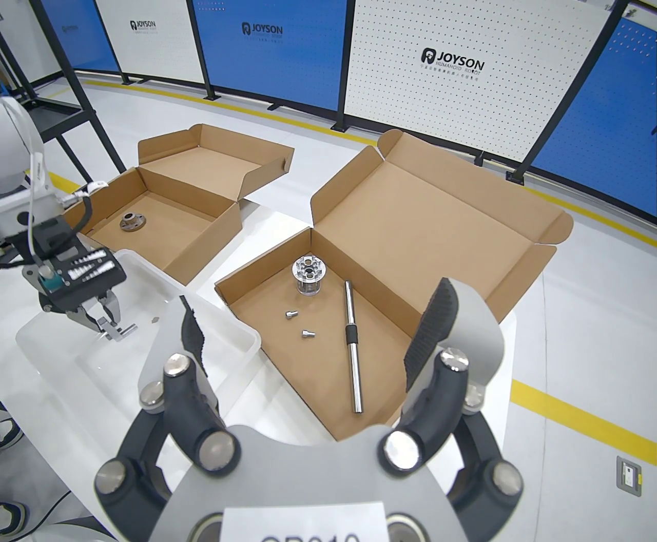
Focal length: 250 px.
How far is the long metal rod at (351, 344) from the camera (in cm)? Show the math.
Real size ≈ 20.5 cm
Edges: (347, 280), (357, 413)
Size in pixels = √((357 − 347)² + (413 − 280)²) = 133 px
Depth = focal length × real size / size in pixels = 250 × 20.5 / 133 = 38.5 cm
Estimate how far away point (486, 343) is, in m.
0.08
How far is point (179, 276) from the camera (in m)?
0.45
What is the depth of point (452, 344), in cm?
8.1
